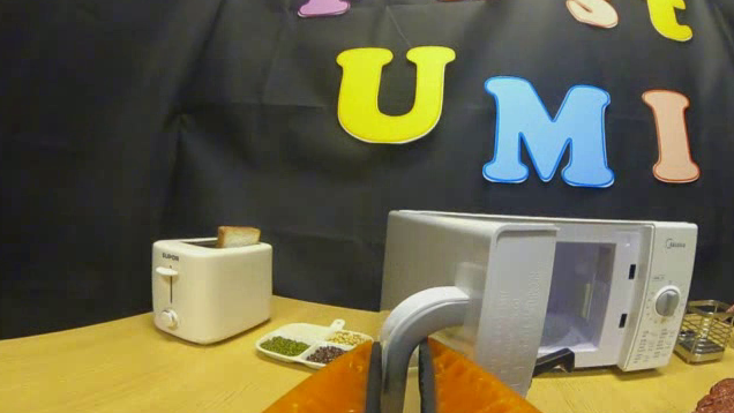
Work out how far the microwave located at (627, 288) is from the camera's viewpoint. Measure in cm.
37.0 cm
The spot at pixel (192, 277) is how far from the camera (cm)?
46.5 cm
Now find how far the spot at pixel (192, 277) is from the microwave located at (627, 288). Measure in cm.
55.8 cm
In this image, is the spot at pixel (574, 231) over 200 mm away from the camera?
Yes
